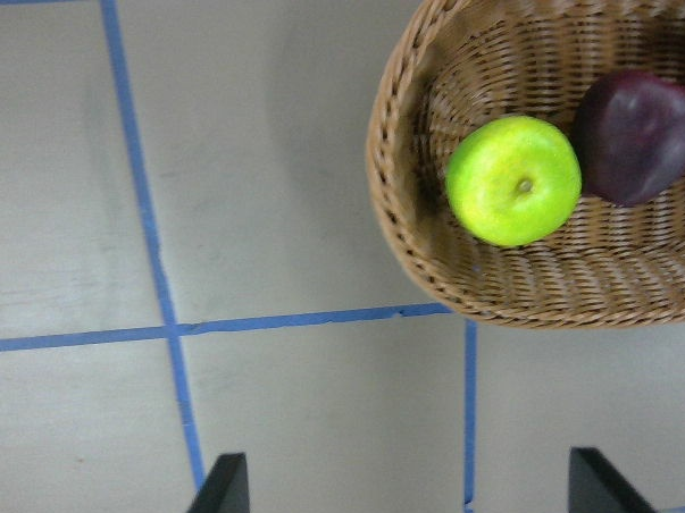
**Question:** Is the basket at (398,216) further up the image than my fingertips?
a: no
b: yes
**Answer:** b

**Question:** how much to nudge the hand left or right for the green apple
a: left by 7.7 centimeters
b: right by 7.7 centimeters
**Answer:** b

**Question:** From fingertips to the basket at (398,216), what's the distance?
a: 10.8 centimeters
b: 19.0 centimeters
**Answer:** b

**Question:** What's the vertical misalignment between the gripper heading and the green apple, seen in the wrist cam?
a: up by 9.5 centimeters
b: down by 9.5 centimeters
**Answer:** a

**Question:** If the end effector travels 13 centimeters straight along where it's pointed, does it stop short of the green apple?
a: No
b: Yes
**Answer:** b

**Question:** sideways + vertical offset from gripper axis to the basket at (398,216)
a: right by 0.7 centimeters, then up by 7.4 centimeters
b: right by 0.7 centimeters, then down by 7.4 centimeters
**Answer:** a

